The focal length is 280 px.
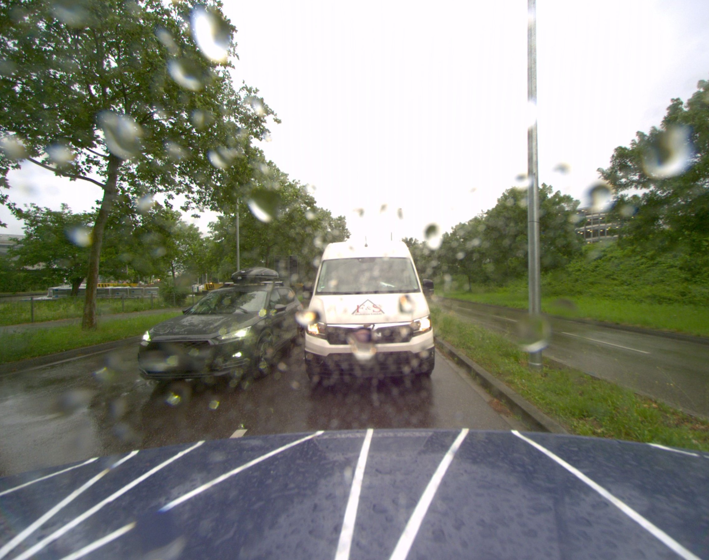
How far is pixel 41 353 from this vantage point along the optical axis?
7392mm

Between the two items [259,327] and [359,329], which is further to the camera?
[259,327]

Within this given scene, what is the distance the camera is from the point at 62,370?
7.21 m

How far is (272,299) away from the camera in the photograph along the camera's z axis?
6.39 m

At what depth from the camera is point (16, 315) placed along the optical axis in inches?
619

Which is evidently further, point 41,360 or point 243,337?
point 41,360

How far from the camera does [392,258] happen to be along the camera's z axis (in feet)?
17.7

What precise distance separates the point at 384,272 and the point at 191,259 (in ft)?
150

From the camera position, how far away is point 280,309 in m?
6.42

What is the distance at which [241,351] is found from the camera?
4.35 metres

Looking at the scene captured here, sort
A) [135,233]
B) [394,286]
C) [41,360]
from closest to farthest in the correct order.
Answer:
[394,286] < [41,360] < [135,233]

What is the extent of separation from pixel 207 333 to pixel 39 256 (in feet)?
90.9

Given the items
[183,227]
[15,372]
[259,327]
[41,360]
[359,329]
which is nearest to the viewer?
[359,329]

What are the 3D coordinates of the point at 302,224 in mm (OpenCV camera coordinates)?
(-4336, -4620, 24191)

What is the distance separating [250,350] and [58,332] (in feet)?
32.9

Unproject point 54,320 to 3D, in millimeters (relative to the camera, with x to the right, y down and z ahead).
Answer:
(-16117, 2232, 16054)

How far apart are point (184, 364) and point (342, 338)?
2.36 metres

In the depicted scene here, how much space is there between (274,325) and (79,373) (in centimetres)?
439

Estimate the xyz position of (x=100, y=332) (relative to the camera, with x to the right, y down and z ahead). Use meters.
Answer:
(-8.68, 1.82, 10.11)

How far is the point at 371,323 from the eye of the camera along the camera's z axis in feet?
12.8

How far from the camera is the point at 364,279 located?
19.8 feet

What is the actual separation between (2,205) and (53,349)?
574cm

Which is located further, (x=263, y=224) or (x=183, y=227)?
(x=183, y=227)
